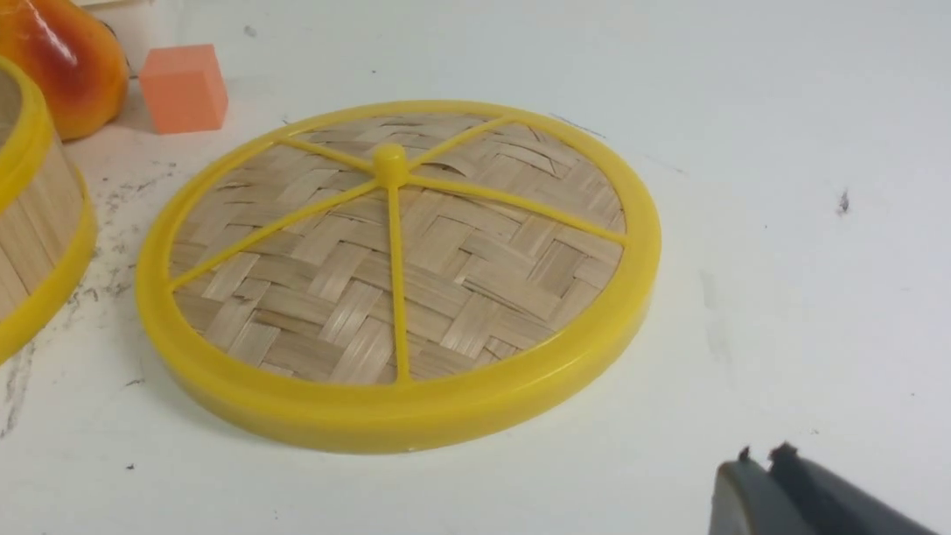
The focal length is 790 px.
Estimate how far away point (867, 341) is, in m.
0.296
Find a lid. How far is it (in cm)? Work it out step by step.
Position in the image: (397, 265)
Endpoints: (140, 312), (659, 241)
Size in the image = sqrt((659 - 140)**2 + (312 - 241)**2) = 524 px
Real size ~ 21.1 cm
Depth = focal length * real size / size in the image = 790 * 21.1 / 524 = 31.8 cm
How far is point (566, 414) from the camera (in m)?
0.285
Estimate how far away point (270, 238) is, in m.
0.329
